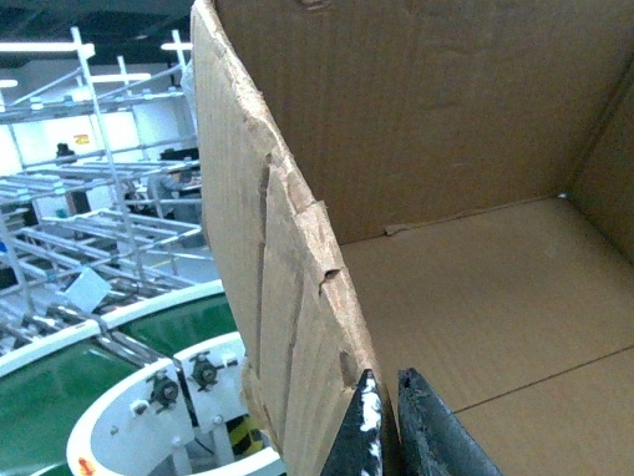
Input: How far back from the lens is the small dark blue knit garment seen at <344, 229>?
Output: I don't see a small dark blue knit garment.
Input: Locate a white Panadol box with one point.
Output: This image doesn't seem to have a white Panadol box in it.
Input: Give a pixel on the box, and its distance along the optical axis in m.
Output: <525, 298>, 0.339 metres
